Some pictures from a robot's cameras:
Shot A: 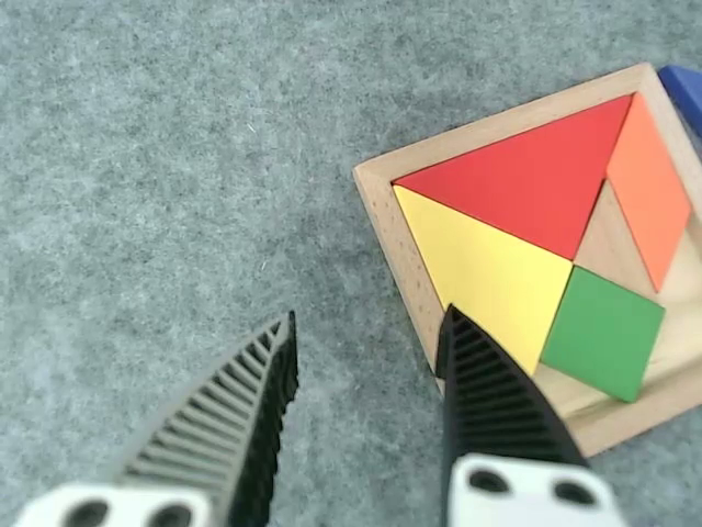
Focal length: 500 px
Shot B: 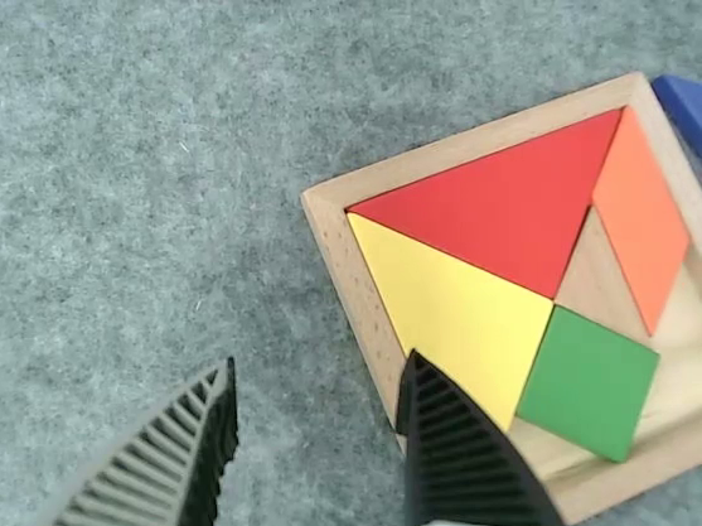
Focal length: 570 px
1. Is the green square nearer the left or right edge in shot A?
right
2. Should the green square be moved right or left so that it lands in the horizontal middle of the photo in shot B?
left
